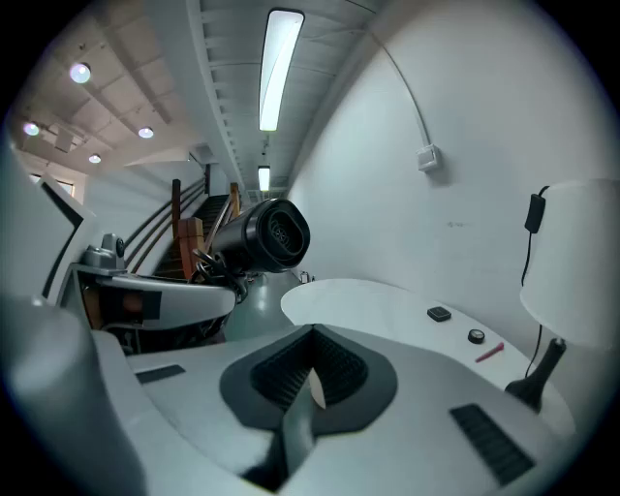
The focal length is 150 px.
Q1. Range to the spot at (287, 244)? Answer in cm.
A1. 13.6

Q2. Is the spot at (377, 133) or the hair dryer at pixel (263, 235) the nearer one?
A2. hair dryer at pixel (263, 235)

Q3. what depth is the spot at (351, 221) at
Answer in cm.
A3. 106.6

